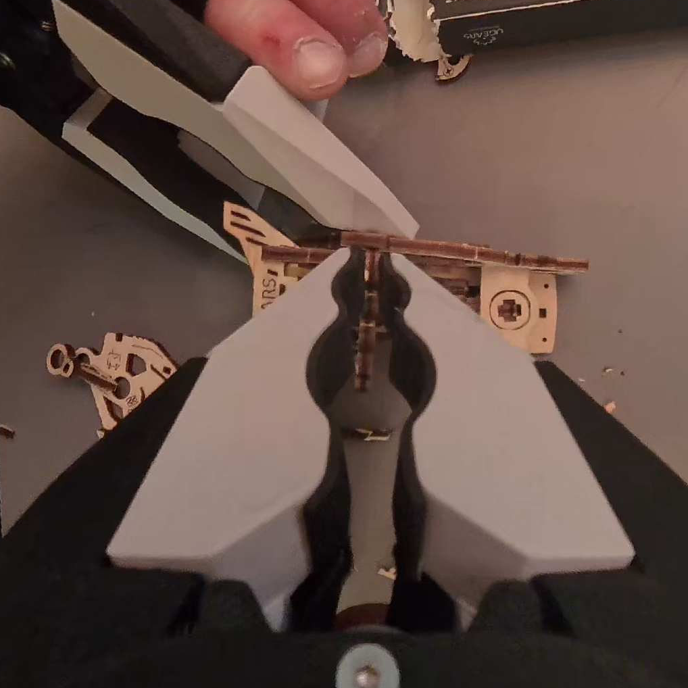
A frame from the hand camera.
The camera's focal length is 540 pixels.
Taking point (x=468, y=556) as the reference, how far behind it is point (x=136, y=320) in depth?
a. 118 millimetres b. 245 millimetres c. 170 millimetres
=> c
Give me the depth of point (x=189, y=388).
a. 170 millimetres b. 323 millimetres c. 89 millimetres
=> c
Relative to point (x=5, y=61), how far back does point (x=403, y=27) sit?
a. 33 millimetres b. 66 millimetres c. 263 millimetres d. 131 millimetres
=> a
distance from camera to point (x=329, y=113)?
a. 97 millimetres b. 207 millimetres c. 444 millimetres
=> b
